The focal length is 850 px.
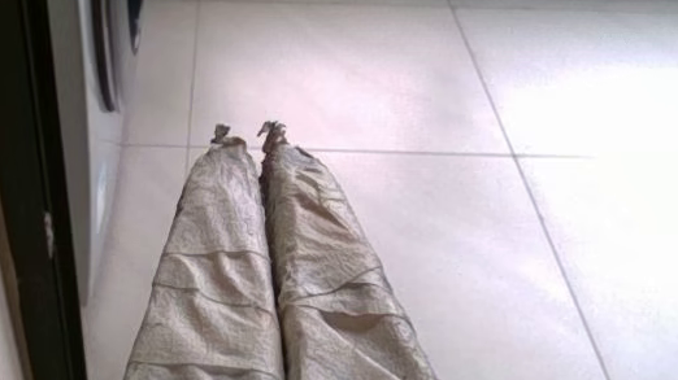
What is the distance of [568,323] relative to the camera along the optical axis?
1.452 meters

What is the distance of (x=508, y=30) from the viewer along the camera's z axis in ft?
7.141

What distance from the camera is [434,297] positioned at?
145.2cm

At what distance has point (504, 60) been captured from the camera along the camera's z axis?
2.089m

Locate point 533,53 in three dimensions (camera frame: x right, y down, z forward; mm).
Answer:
(438, -319, 2115)

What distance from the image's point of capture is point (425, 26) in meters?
2.158

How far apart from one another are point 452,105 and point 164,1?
2.549 ft

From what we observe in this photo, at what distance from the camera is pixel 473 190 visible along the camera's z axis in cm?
169.1

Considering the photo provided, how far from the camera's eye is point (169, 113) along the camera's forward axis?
1.784 metres

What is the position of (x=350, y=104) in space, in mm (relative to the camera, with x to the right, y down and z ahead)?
(13, -185, 1877)

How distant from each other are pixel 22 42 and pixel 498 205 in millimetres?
1198

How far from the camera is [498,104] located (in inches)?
76.26

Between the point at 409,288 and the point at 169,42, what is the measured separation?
0.903 meters

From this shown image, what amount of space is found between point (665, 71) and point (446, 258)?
2.936 feet

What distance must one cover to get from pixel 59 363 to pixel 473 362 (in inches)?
28.10

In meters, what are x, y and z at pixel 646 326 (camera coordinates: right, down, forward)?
(0.481, 0.221, 1.469)

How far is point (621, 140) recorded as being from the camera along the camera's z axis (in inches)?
74.10

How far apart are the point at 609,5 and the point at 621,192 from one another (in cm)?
77.7
